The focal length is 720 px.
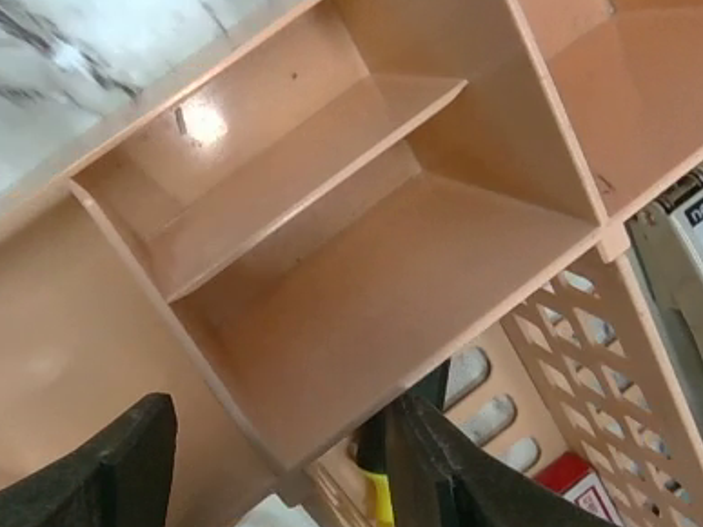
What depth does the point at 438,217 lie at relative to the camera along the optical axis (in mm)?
185

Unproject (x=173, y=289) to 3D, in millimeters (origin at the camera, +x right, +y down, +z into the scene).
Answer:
(-38, 6, 151)

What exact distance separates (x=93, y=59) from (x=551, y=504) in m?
0.155

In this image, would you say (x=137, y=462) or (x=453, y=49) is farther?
(x=453, y=49)

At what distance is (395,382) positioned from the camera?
0.455ft

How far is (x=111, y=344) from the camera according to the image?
0.194 meters

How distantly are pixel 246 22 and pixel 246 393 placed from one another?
95 mm

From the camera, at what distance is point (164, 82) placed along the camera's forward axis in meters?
0.180

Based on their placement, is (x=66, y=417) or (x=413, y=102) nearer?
(x=413, y=102)

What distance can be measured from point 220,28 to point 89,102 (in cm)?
4.0

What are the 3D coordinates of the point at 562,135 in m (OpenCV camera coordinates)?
(0.041, -0.025, 0.143)

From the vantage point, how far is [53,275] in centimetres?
18.2

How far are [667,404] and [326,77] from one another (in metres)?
0.121

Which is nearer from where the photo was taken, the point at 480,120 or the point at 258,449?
the point at 258,449

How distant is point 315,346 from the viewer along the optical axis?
0.165m

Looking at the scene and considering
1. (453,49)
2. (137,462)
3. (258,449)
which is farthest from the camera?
(453,49)

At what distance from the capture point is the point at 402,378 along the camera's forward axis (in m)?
0.139

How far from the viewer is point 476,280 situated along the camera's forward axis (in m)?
0.154

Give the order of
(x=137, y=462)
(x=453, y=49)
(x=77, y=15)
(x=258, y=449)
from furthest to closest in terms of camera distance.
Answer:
1. (x=77, y=15)
2. (x=453, y=49)
3. (x=258, y=449)
4. (x=137, y=462)

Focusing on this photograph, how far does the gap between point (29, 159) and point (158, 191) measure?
34 mm

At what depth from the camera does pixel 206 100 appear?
19.1 centimetres

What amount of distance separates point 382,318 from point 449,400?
88mm

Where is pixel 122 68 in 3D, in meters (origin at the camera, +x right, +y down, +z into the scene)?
(-0.059, -0.050, 0.186)
